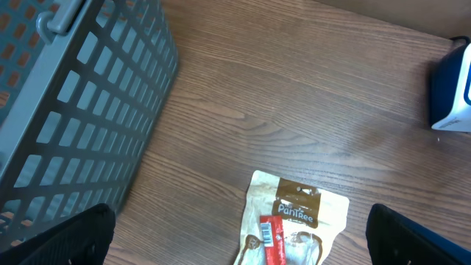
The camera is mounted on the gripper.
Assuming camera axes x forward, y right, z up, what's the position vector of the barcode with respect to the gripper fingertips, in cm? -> (26.4, 4.5, -10.5)
